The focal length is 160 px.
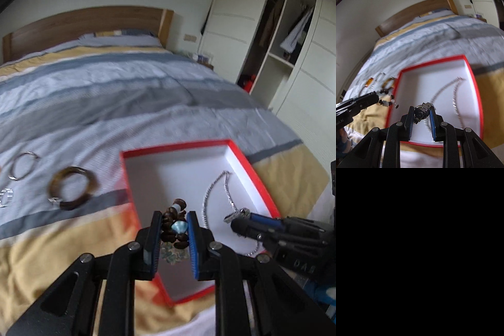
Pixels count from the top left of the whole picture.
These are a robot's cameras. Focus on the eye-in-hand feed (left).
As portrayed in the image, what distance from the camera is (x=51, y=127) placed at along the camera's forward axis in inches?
11.00

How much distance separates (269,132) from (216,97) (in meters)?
0.21

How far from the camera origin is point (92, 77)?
494mm

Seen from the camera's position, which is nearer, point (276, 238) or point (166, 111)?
point (276, 238)

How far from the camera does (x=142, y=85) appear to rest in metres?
0.46

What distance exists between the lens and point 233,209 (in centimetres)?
23.6

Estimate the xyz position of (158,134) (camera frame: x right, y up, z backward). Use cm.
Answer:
(-1.9, 6.8, -31.3)

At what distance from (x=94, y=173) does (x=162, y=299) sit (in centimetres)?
20.1

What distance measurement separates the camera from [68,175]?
21.9 centimetres

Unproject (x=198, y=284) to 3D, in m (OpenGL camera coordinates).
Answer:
(0.037, -0.145, -0.156)

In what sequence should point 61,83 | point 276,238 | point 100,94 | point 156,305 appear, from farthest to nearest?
point 61,83, point 100,94, point 156,305, point 276,238

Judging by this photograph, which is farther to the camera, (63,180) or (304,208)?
(304,208)

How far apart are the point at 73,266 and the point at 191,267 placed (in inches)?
6.25

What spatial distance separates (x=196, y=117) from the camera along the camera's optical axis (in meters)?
0.37

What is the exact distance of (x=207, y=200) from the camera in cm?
24.0

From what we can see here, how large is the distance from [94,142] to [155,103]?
0.20 meters

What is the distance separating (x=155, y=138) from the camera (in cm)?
30.5
